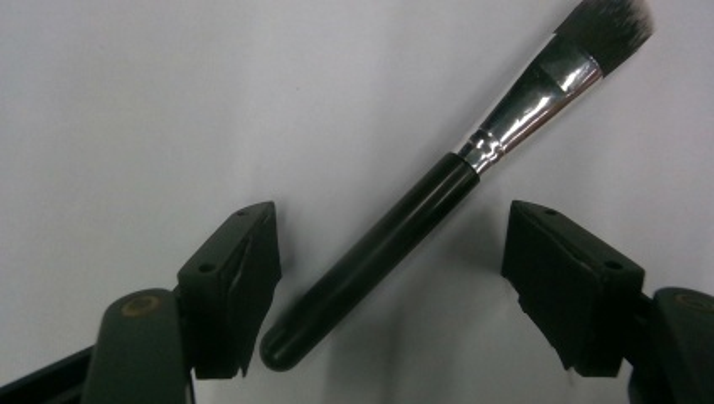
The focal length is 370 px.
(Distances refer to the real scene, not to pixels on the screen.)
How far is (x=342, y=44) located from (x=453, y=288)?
0.259ft

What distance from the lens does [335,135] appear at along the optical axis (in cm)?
10.7

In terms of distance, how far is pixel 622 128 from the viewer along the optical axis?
0.108 metres

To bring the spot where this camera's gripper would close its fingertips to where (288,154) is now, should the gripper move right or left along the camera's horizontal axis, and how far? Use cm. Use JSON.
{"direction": "left", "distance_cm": 3.0}

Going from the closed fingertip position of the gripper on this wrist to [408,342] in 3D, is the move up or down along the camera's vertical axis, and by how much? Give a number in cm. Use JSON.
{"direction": "down", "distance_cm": 3.3}

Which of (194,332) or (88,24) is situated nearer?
(194,332)

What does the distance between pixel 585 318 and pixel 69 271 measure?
131mm

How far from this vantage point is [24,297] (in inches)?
4.15

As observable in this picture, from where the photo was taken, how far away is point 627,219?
10.8 centimetres

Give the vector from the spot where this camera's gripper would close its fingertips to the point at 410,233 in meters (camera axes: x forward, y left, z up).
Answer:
(-0.015, -0.005, -0.001)

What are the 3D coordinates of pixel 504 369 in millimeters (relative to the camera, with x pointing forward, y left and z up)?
(106, -43, -49)

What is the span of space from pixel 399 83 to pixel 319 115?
0.084 ft

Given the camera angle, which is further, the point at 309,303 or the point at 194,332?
the point at 309,303

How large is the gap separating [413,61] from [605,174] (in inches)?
2.60

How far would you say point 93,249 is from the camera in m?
0.106

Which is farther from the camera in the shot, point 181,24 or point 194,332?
point 181,24

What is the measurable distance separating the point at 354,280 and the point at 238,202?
4.1cm

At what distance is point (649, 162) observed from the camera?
10.8 centimetres

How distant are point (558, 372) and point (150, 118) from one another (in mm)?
141

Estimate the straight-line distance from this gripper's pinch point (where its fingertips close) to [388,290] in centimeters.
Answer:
1.9

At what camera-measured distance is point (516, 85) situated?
0.333 feet

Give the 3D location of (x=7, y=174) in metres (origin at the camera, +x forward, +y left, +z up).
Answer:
(0.106, 0.102, 0.008)

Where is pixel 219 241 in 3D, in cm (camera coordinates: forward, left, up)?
(7.2, 2.7, -0.8)

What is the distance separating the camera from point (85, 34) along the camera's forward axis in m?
0.107

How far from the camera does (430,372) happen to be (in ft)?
0.347
